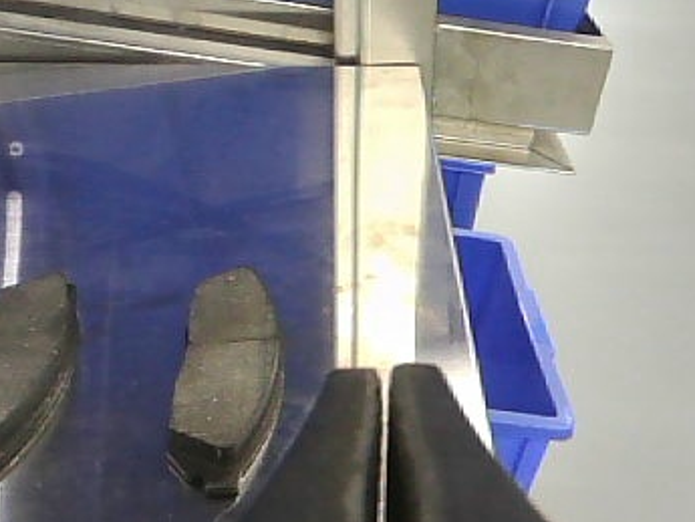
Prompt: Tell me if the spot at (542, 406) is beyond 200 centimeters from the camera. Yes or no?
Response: No

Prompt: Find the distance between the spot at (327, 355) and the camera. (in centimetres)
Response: 37.5 centimeters

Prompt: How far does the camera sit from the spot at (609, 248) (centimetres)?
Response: 204.0 centimeters

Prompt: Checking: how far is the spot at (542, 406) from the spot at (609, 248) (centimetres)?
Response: 106.7 centimeters

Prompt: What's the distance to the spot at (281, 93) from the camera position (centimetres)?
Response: 60.7 centimeters

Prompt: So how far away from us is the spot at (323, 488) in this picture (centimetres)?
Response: 9.4 centimeters

